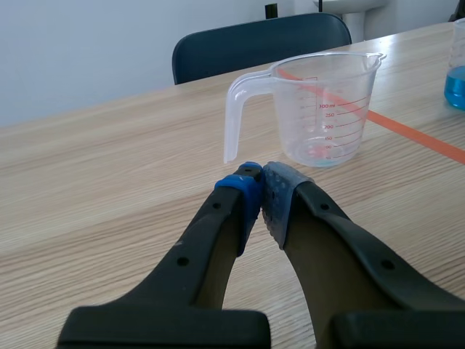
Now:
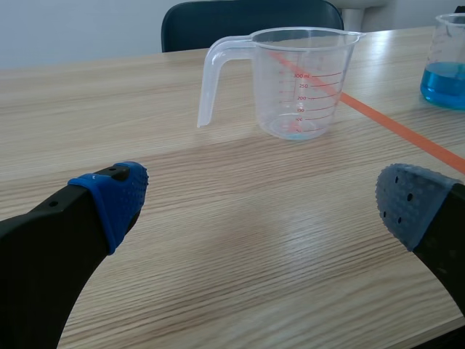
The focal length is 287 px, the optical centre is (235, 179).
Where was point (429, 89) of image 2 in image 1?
[455, 94]
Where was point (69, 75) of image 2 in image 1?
[90, 119]
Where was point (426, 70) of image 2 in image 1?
[449, 77]
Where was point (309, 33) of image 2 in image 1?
[327, 58]
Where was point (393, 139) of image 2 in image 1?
[426, 154]
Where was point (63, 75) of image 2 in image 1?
[85, 120]
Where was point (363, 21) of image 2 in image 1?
[365, 23]
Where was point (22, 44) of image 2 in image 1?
[43, 92]
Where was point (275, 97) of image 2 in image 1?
[300, 127]
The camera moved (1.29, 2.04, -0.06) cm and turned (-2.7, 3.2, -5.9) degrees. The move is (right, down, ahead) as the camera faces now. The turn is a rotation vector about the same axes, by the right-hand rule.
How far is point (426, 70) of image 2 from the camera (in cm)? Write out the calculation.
Same point in image 1: (449, 77)
Lens distortion: small
With the camera's turn undone = (449, 77) rotated by (2.7, -3.2, 5.9) degrees = (438, 87)
Parallax in y = 87 − 70 = 17 px
Pixels from centre = 87 − 179 = -92 px
Depth = (focal length × move down − pixels from centre × move ahead) ÷ parallax = (287 × 2.04 − (-92) × (-0.06)) ÷ 17 = (585.48 − 5.52) ÷ 17 = 579.96 ÷ 17 = 34.1 cm
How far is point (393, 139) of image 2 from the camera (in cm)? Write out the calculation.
Same point in image 1: (426, 154)
Lens distortion: small
With the camera's turn undone = (426, 154) rotated by (2.7, -3.2, 5.9) degrees = (406, 160)
Parallax in y = 160 − 139 = 21 px
Pixels from centre = 160 − 179 = -19 px
Depth = (focal length × move down − pixels from centre × move ahead) ÷ parallax = (287 × 2.04 − (-19) × (-0.06)) ÷ 21 = (585.48 − 1.14) ÷ 21 = 584.34 ÷ 21 = 27.8 cm
